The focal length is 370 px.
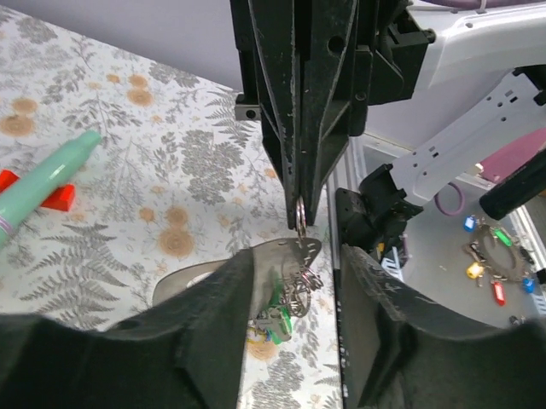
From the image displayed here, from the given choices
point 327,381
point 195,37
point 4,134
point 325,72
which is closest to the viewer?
point 325,72

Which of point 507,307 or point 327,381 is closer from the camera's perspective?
point 327,381

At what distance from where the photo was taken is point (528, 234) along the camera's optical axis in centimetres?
82.9

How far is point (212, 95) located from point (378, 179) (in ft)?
1.198

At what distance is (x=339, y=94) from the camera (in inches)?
7.54

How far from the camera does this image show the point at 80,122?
55.7cm

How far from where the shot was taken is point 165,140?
59.7 cm

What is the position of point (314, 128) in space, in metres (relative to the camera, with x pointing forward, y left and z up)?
(0.160, -0.018, 0.033)

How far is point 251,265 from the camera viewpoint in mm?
121

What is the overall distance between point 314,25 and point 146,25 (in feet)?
2.043

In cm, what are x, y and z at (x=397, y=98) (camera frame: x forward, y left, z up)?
(30.1, -10.5, 8.9)

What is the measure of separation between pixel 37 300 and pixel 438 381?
0.455 metres

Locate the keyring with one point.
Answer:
(301, 223)

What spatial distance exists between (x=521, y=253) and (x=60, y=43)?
99.4 centimetres

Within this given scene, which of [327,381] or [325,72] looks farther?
[327,381]

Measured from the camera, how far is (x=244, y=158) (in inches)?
25.04

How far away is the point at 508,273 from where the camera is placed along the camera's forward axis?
713 mm

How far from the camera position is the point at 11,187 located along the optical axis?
1.401ft
